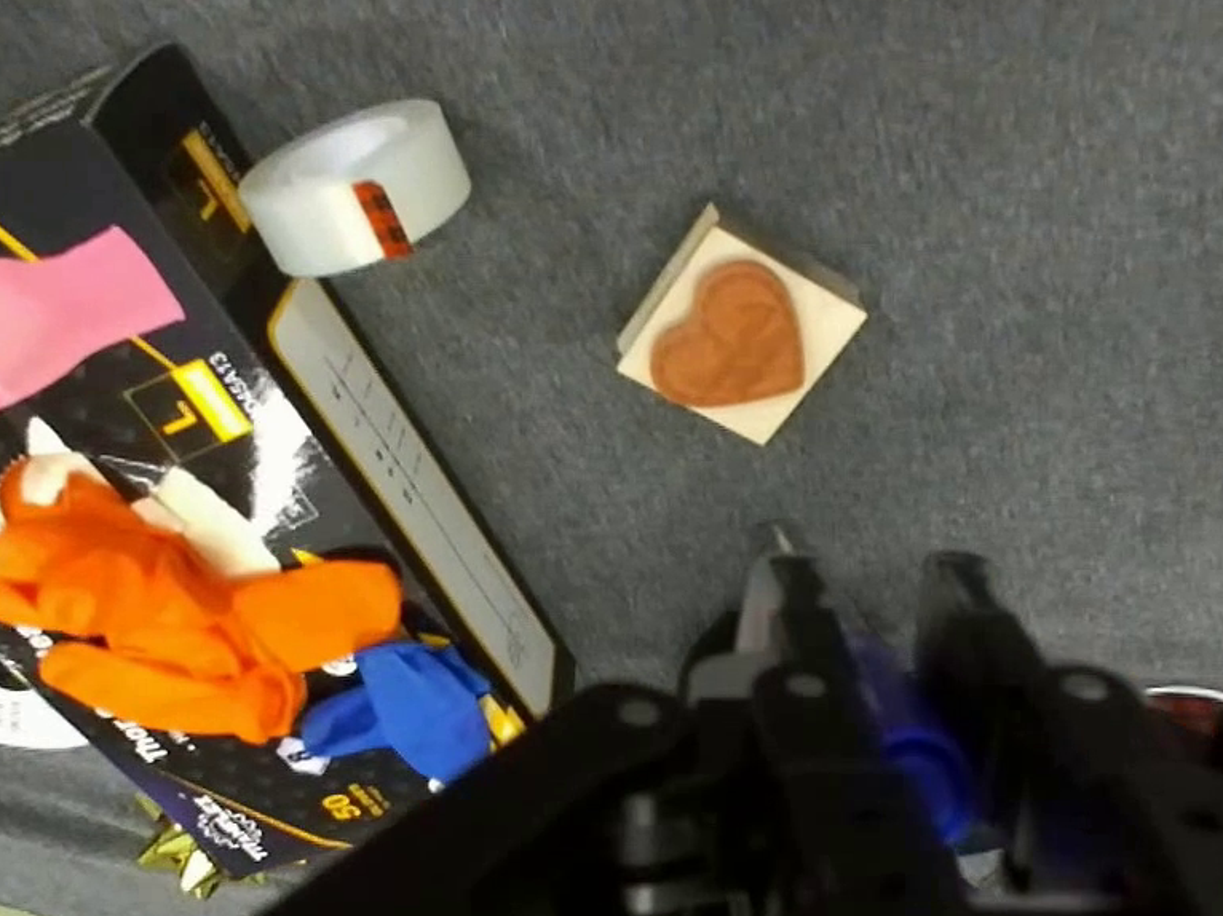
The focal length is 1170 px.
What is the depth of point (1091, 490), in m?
0.392
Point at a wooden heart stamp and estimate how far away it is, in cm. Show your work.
Pixel: (728, 351)
Endpoints: (652, 352), (795, 319)
Size in pixels = √((795 − 652)² + (352 − 319)²) = 147 px
Actual size ≈ 4.1 cm
Distance = focal length × actual size / size in pixels = 1170 × 4.1 / 147 = 32.6 cm
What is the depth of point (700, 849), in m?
0.121
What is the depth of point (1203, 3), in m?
0.295
